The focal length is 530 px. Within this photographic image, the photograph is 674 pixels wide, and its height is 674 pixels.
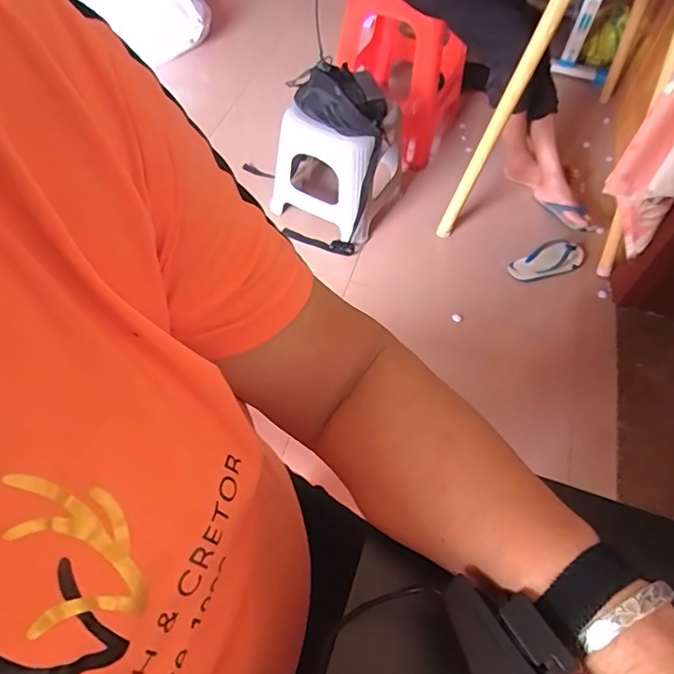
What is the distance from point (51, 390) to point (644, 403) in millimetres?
1461

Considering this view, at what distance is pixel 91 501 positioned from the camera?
0.210 m

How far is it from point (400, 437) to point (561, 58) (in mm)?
2241

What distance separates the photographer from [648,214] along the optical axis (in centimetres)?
123.7

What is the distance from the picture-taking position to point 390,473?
0.296 m

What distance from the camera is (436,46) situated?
1456mm

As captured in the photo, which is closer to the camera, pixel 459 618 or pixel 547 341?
pixel 459 618

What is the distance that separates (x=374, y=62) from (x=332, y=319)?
5.868ft

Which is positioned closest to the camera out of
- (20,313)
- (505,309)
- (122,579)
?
(20,313)

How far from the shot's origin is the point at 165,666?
0.235 meters

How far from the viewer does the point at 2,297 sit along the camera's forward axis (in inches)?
7.10

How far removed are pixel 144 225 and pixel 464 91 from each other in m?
1.985

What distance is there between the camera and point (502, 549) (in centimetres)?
25.4

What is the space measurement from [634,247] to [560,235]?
28.2 centimetres

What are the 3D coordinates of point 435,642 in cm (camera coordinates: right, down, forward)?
(6.4, 20.0, 34.5)

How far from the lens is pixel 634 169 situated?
1156 millimetres

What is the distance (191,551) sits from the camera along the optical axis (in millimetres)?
242

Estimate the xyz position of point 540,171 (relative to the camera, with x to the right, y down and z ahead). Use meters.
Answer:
(0.632, -0.514, 1.637)

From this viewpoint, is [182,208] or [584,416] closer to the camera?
[182,208]

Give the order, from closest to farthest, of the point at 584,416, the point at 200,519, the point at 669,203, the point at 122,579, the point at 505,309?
the point at 122,579
the point at 200,519
the point at 669,203
the point at 584,416
the point at 505,309

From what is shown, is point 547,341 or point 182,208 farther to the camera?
point 547,341

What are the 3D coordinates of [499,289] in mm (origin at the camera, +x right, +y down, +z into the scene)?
(460, -134, 1493)

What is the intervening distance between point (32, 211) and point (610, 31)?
2.515 metres
